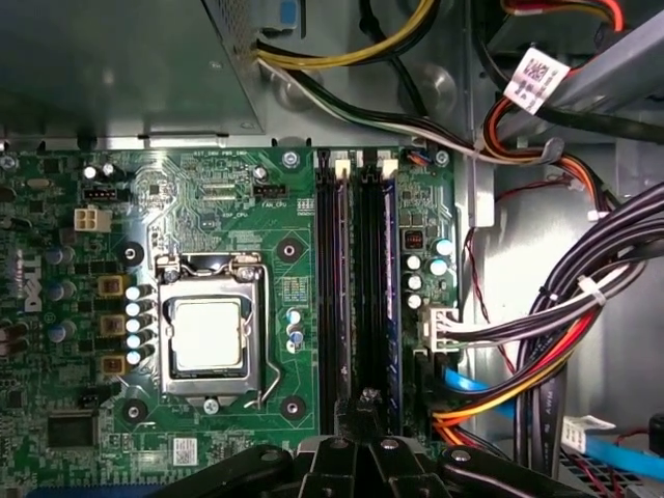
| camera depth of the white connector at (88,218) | 18.3 centimeters |
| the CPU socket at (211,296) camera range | 19.1 centimeters |
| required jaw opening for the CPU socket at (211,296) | 4.8 centimeters |
